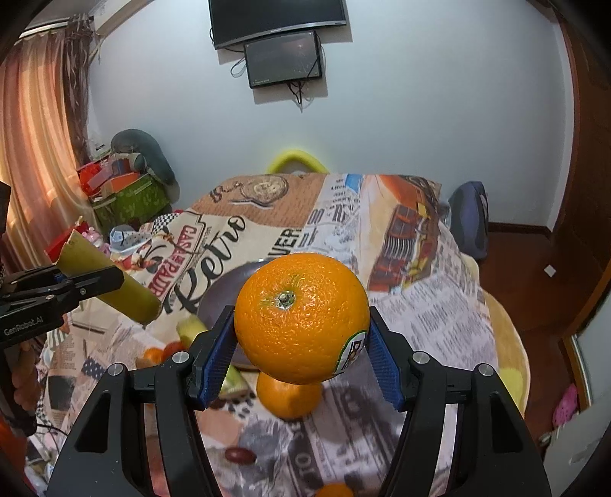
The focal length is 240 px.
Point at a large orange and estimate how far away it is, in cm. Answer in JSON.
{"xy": [302, 311], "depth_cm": 8.6}
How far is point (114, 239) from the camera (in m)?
0.628
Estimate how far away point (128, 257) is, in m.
0.414
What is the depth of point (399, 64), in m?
0.870
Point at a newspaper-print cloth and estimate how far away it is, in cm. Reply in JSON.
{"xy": [378, 223], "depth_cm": 44.7}
